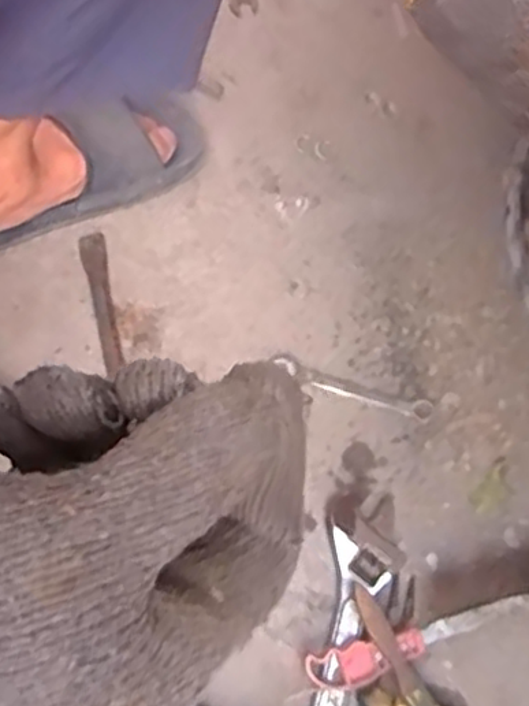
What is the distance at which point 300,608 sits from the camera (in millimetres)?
680

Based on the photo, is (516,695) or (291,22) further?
(291,22)

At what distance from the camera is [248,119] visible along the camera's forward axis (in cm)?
80.0

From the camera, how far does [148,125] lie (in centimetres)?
74.8

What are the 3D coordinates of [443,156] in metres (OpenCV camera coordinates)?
(0.173, -0.191, 0.796)

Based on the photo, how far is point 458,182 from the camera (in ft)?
2.59

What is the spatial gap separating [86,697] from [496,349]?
0.65 metres

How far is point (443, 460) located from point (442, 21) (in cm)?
48.2

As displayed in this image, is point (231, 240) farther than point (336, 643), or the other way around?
point (231, 240)

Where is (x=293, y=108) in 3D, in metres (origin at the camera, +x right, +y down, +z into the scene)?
(0.029, -0.245, 0.809)

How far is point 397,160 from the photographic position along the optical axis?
796mm

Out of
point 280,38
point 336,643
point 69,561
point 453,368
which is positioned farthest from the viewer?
point 280,38

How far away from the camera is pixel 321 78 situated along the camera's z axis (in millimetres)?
821

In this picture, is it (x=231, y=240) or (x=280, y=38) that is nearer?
(x=231, y=240)

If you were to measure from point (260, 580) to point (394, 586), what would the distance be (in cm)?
51.4

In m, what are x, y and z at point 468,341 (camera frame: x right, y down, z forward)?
(0.184, -0.011, 0.757)

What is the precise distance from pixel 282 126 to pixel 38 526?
0.69 meters

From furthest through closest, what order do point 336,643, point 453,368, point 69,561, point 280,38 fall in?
point 280,38 > point 453,368 > point 336,643 > point 69,561

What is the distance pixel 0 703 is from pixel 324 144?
2.318 ft

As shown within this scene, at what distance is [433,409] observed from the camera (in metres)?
0.74

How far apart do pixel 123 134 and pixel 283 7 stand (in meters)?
0.25

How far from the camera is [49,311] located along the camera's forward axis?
2.375 feet

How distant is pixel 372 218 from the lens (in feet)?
2.56
